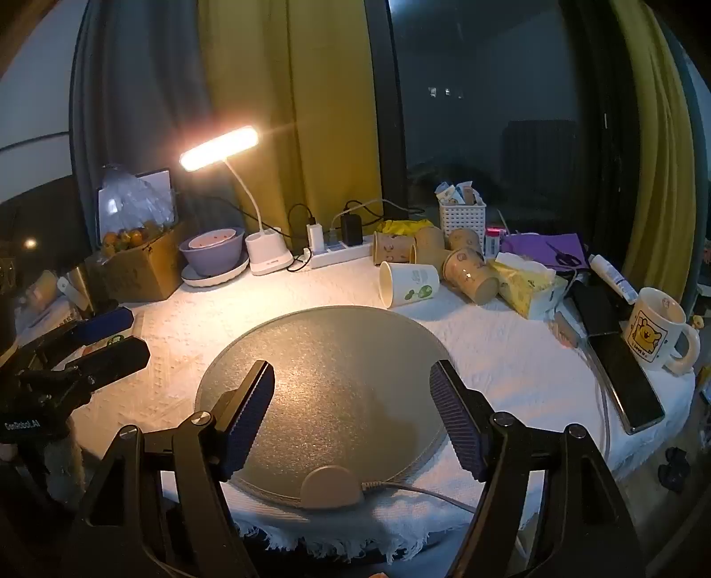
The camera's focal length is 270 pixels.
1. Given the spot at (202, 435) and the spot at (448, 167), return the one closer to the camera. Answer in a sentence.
From the camera's viewpoint, the closer of the spot at (202, 435) and the spot at (448, 167) is the spot at (202, 435).
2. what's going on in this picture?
a robot's black grippers reach over a table with a white cloth and a round grey mat, with paper cups, a lit lamp, a mug, a phone and other clutter around it by a dark window.
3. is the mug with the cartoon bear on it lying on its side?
no, it's standing upright.
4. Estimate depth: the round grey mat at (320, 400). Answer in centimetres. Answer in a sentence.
The z-distance from the camera to the round grey mat at (320, 400) is 27.9 centimeters.
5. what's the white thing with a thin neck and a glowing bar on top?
it's a desk lamp that's switched on.
